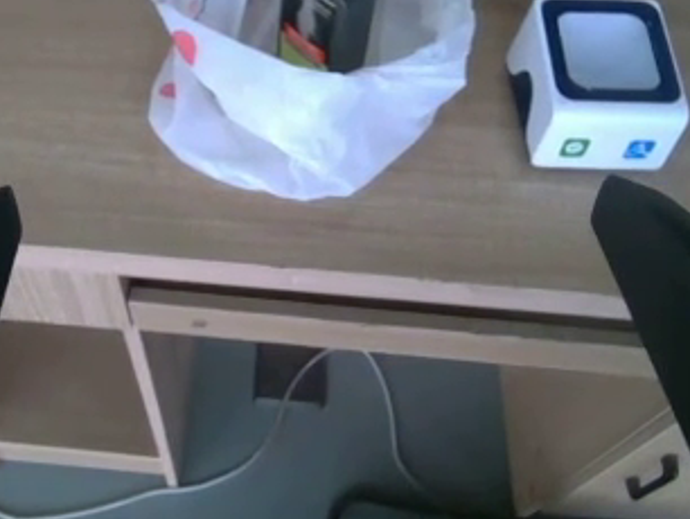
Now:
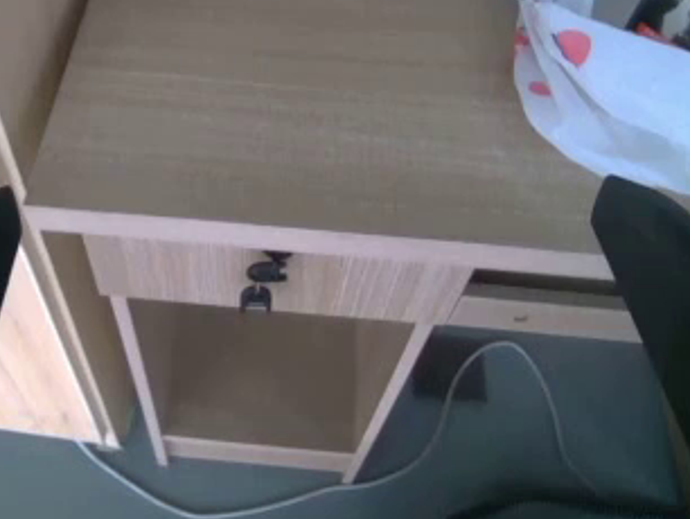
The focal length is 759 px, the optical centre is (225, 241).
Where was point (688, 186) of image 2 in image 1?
[290, 190]
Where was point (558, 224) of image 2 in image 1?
[172, 229]
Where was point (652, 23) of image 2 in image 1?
[293, 23]
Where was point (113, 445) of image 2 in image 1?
out of view
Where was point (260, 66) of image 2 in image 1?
out of view
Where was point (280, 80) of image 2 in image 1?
out of view
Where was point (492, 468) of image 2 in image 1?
[322, 471]
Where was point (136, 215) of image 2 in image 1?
out of view
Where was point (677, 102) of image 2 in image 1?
[263, 104]
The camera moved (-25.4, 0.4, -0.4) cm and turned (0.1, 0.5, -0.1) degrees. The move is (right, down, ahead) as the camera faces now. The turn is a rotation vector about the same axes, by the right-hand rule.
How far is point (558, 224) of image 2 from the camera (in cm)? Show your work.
Match in image 1: (172, 229)
Lens distortion: small
Without the rotation = (172, 229) rotated by (-0.1, -0.5, 0.1) degrees = (165, 230)
Shift in x = 165 − 558 = -393 px
Pixels from centre = 165 − 225 = -60 px
Depth = (focal length × move right − pixels from centre × move ahead) / shift = (759 × (-25.4) − (-60) × (-0.4)) / (-393) = (-19278.6 − 24) / (-393) = -19302.6 / (-393) = 49.1 cm
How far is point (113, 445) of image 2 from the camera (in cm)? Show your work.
Match in image 1: out of view, so can't triangulate
Depth by eye ≈ 105.6 cm
